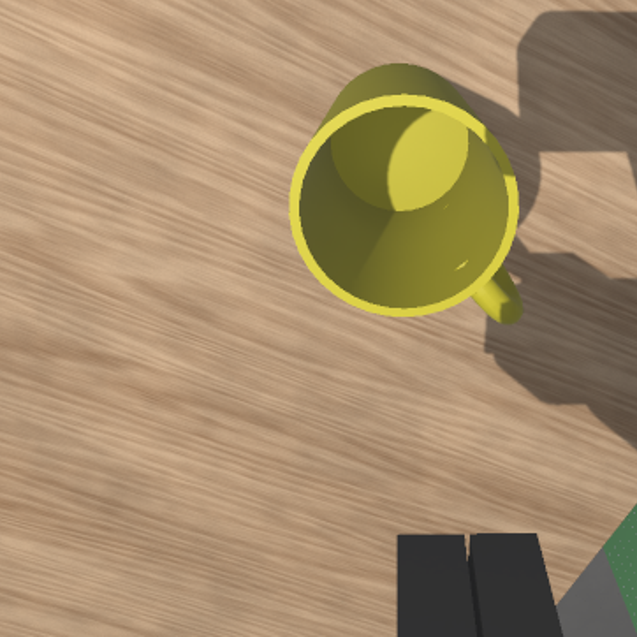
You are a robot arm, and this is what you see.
Measured against the claw, the spot at pixel x=509, y=470 lies right.
Measured along the approach axis, the fingertips are short of the spot at pixel x=509, y=470 by 21 cm.
Straight-line range from the fingertips to the mug: 21 cm.
